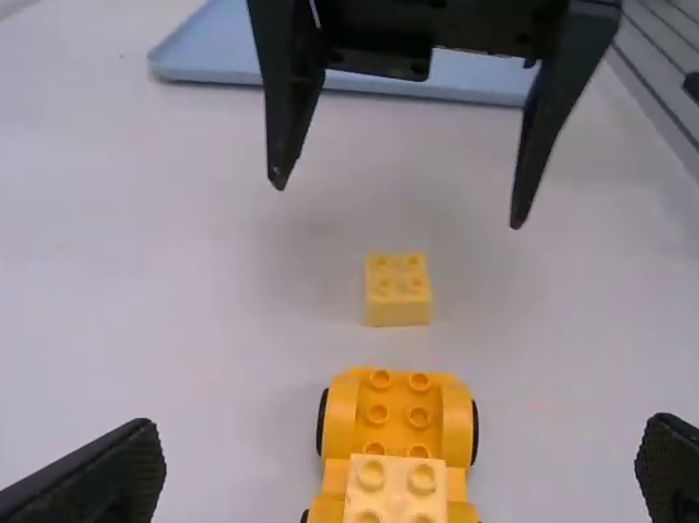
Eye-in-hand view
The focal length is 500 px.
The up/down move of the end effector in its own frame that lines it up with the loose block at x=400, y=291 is 2 inches down.
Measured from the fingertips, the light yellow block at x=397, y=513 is 3 inches away.
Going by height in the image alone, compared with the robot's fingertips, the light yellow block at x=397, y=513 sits lower.
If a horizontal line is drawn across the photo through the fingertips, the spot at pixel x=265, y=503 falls below it.
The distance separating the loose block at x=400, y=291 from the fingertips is 6 inches.
